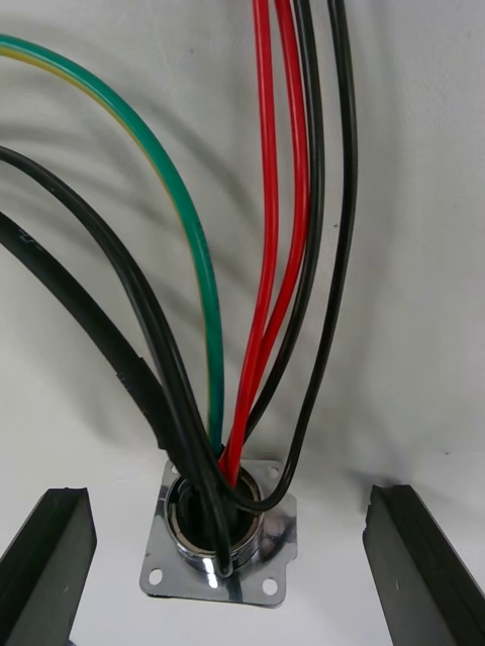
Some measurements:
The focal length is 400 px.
depth reading for pixel (28,632): 7.5 cm
depth reading for pixel (343,400): 8.1 cm
depth reading for pixel (399,627): 8.6 cm
depth reading for pixel (441,296): 6.9 cm
